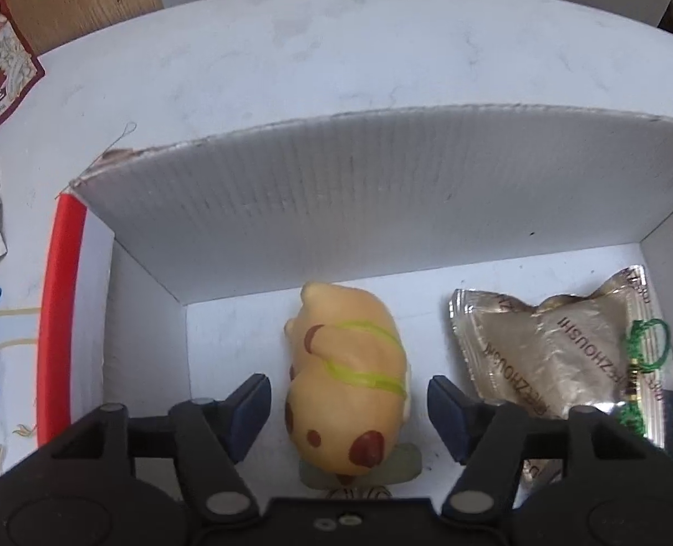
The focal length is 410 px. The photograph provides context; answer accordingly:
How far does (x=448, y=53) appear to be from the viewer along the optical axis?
0.279 m

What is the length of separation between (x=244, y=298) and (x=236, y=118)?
0.430 ft

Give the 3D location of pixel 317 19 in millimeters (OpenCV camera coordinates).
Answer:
(-18, -215, 303)

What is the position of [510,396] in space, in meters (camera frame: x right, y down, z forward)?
(0.073, 0.052, 0.157)

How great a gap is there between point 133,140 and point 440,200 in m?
0.225

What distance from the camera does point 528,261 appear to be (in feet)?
0.678

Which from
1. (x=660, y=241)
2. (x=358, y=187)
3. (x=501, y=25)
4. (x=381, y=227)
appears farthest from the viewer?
(x=501, y=25)

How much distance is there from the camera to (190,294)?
196mm

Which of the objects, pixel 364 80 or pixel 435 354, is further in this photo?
pixel 364 80

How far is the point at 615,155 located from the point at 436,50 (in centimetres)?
19.7

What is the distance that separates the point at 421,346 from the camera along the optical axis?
19.3cm

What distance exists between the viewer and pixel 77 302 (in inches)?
4.20

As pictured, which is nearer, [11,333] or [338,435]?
[338,435]

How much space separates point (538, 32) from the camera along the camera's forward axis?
29.4 centimetres

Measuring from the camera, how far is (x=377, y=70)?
27.3 cm

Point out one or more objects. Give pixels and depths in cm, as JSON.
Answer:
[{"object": "white corrugated cardboard box", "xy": [405, 187], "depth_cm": 14.6}, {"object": "crinkled silver foil packet", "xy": [544, 348], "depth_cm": 15.7}]

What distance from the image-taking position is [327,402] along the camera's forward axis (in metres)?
0.132

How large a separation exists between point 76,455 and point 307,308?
0.097 meters
